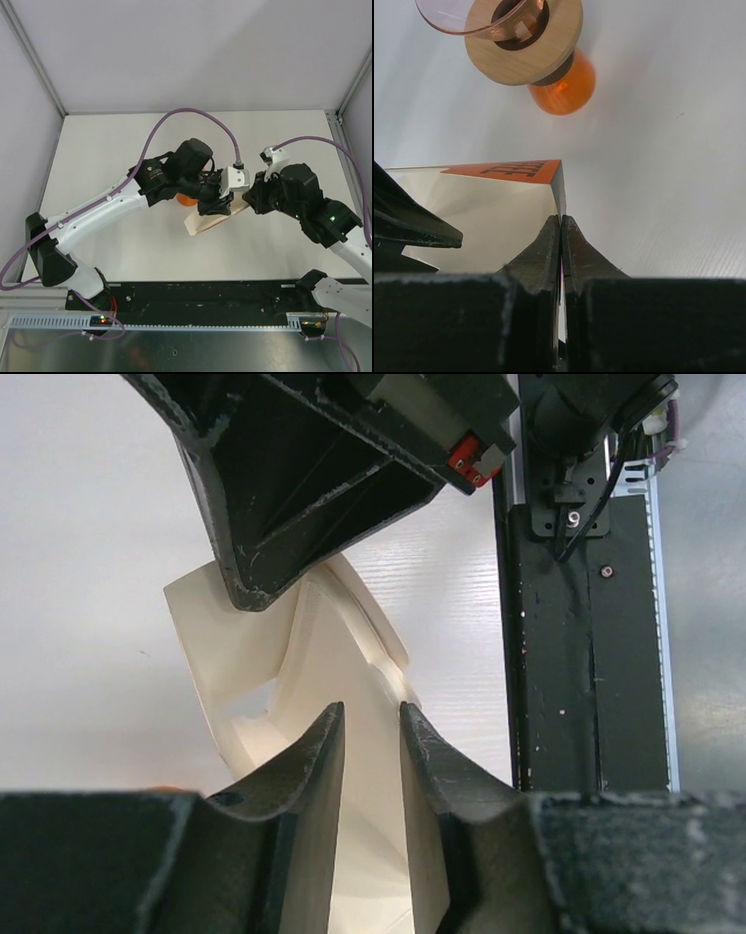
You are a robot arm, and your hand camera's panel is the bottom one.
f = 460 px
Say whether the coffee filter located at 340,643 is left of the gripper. yes
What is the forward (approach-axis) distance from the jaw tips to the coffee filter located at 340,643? about 32 millimetres
